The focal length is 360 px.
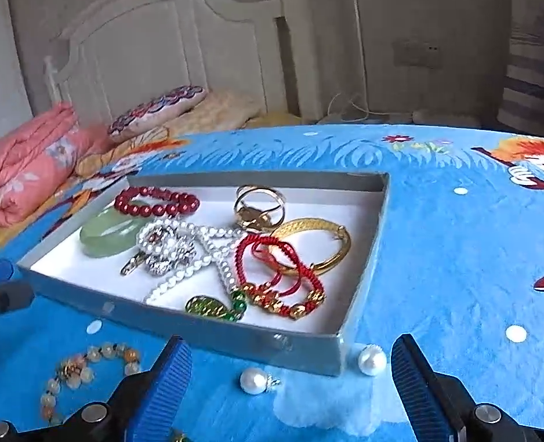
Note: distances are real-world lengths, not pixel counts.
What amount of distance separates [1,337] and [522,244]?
42.3 centimetres

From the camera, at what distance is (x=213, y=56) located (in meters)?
1.253

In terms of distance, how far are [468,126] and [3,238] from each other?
1451mm

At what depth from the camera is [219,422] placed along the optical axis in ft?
0.489

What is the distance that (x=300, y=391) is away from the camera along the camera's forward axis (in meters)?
0.158

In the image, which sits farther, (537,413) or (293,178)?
(293,178)

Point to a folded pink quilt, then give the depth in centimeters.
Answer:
(4, 177), 91.3 centimeters

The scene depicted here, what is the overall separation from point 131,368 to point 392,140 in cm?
39.1

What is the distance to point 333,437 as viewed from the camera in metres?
0.133

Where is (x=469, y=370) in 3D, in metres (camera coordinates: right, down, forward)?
(0.097, 0.072, 0.145)

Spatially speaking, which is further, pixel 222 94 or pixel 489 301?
pixel 222 94

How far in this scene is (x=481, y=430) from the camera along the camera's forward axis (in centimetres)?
6.0

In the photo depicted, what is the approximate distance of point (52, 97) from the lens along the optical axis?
1.711 metres

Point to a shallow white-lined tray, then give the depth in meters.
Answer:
[231, 331], 0.168 meters

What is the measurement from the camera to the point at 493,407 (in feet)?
0.215

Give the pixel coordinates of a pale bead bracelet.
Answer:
(80,374)

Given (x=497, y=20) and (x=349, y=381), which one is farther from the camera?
(x=497, y=20)

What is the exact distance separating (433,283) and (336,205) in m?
0.117

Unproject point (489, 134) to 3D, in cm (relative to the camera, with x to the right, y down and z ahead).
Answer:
(29.5, -12.5, 41.6)

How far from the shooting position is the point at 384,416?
13.6 cm

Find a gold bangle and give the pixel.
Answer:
(319, 241)

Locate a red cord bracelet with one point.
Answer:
[283, 276]
